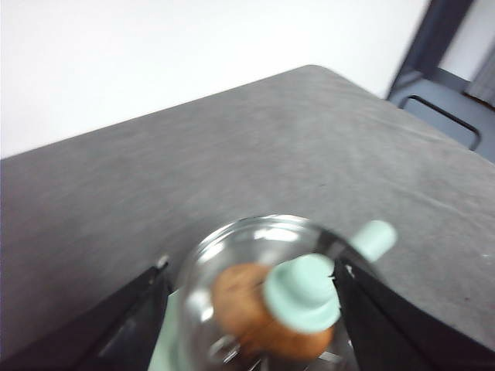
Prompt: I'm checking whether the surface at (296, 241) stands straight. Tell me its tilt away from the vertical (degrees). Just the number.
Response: 36

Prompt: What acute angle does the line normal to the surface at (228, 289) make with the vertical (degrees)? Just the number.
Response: 21

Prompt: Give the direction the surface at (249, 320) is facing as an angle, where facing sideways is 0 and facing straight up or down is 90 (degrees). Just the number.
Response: 60

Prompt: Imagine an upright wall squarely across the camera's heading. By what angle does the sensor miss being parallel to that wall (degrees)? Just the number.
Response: 44

